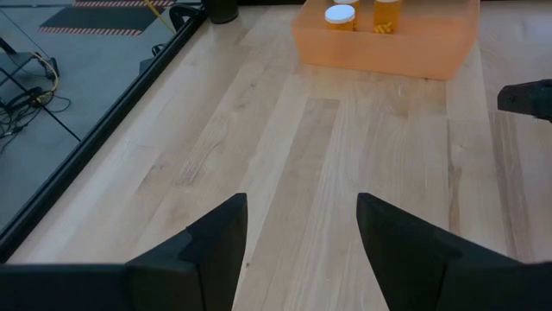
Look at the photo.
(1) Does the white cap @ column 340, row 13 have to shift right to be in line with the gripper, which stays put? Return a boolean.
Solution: False
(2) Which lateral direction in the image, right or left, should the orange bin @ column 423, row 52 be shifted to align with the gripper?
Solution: Left.
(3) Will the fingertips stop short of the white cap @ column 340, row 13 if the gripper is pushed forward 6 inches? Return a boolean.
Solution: True
